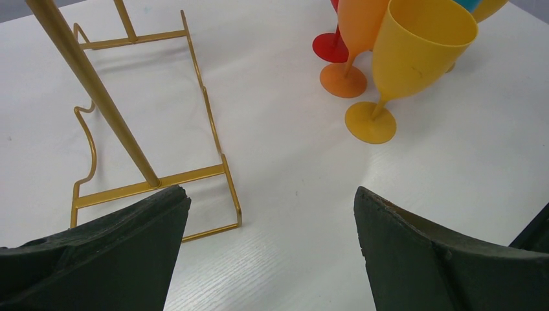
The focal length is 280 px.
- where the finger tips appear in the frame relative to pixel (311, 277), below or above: Above
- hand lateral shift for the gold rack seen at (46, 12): Left 3.9 in
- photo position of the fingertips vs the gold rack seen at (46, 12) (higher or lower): Lower
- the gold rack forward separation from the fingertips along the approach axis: 1.8 in
